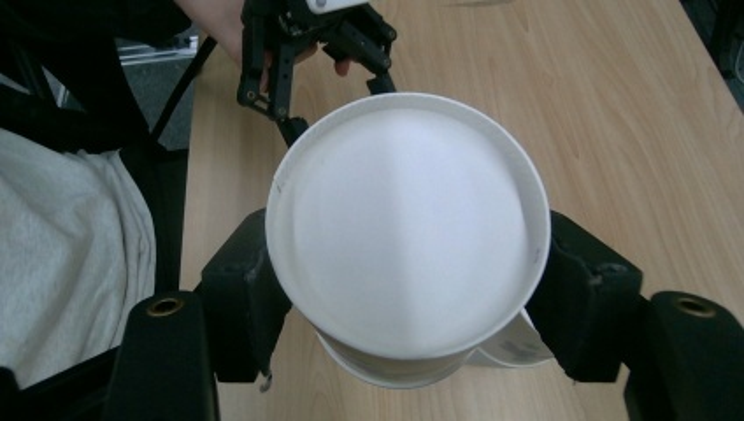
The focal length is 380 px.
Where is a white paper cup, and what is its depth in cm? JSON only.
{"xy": [409, 213], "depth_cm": 7.9}
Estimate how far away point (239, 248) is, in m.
0.076
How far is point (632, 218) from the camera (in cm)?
37.1
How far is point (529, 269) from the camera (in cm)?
7.4
